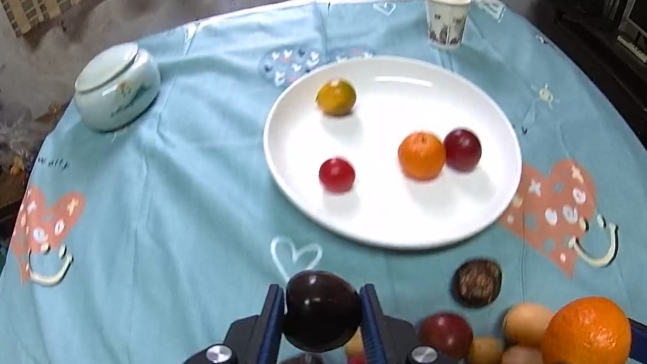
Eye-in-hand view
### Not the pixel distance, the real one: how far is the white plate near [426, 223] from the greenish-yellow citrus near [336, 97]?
about 15.9 centimetres

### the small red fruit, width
about 3.1 centimetres

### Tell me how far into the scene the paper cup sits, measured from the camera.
about 38.5 centimetres

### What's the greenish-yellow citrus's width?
about 4.3 centimetres

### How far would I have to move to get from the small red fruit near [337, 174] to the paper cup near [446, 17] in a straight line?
about 31.6 centimetres

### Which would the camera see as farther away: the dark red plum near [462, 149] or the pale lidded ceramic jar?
the pale lidded ceramic jar

